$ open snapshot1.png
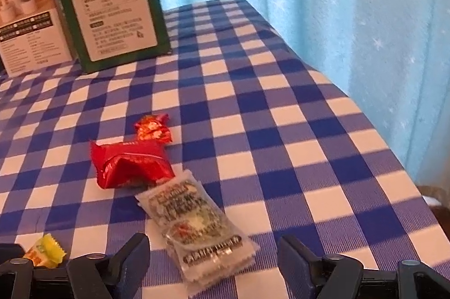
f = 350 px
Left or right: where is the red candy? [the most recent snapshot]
Left

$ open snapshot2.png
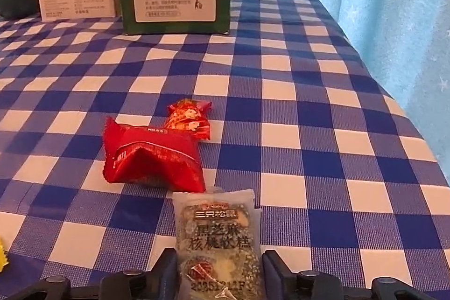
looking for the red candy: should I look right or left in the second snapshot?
Left

